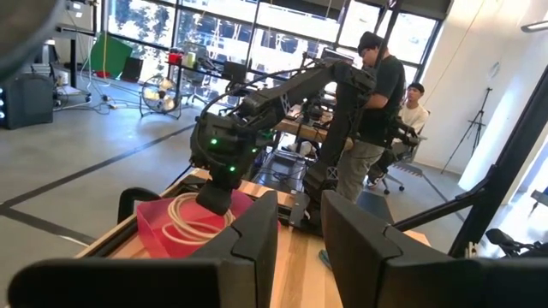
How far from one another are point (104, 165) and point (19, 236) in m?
1.055

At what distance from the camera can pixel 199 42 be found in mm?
4443

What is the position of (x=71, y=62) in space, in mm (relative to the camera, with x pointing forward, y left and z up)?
(3721, 2771, 1289)

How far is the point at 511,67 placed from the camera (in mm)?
3870

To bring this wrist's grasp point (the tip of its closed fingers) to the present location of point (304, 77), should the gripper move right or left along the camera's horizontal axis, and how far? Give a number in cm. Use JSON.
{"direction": "right", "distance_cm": 4.6}

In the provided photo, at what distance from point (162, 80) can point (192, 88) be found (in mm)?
507

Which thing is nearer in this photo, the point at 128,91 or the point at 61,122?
the point at 61,122

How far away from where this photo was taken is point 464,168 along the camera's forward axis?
4.426 metres

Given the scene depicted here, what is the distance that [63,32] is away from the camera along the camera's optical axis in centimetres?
344.4

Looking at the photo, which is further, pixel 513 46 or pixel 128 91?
pixel 128 91

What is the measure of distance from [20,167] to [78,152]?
48.4 centimetres

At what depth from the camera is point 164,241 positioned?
0.553 meters

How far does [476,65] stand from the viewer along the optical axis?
399.0 centimetres

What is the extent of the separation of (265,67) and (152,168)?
2.604 m

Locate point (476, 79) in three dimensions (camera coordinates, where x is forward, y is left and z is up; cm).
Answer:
(404.1, -295.5, 114.7)

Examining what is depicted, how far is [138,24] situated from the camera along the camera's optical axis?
14.493ft

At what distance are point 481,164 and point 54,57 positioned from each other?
602.2cm

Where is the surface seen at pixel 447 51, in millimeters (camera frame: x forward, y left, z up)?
(4048, -2528, 1552)

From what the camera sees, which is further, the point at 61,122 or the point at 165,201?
the point at 61,122

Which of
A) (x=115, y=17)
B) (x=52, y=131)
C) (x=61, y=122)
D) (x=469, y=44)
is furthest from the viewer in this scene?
(x=115, y=17)

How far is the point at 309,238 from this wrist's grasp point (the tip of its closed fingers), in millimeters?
627

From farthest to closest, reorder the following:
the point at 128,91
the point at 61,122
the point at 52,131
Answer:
the point at 128,91 > the point at 61,122 > the point at 52,131

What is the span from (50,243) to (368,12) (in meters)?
4.713

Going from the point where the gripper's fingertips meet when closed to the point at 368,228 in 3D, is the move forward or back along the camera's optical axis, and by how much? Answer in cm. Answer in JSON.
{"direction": "back", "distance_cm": 3.7}

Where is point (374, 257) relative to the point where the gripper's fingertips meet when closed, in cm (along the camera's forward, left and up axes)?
(-4.8, -1.2, -0.3)

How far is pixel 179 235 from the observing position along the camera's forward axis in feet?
1.877

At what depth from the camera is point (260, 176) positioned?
2.623 m
